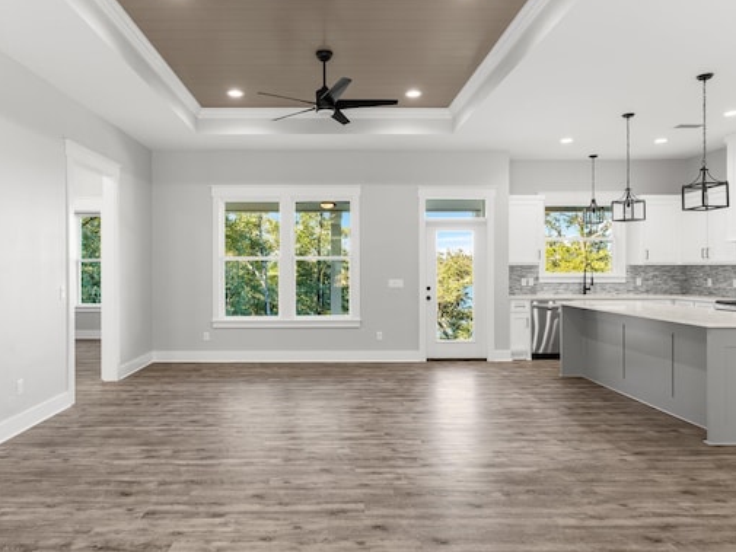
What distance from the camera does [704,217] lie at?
737 cm

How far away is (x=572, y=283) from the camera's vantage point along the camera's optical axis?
7.95 metres

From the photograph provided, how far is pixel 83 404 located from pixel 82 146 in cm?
251

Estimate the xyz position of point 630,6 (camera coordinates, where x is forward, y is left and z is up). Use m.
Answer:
(3.24, -1.62, 1.67)

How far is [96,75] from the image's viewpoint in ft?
13.4

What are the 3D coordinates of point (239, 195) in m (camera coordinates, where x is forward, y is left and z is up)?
(6.86, 1.77, 1.10)

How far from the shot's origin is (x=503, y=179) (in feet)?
23.4

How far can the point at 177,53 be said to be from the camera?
171 inches

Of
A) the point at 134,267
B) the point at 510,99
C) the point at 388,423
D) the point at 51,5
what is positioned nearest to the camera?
the point at 51,5

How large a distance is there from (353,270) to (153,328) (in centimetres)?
287

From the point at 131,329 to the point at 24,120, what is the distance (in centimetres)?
299

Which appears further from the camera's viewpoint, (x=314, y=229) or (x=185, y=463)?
(x=314, y=229)

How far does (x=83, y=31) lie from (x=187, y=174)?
3510mm

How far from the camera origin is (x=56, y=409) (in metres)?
4.35

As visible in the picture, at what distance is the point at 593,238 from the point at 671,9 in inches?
199

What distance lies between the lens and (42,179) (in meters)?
4.15

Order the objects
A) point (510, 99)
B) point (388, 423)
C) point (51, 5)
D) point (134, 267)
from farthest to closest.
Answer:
point (134, 267) > point (510, 99) > point (388, 423) > point (51, 5)

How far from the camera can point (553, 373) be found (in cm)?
640

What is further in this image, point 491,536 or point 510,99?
point 510,99

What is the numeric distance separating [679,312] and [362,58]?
362 centimetres

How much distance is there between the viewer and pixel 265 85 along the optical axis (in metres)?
5.13

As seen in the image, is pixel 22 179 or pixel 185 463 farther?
pixel 22 179

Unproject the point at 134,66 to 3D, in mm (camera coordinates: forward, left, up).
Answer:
(4095, 1948, 1751)
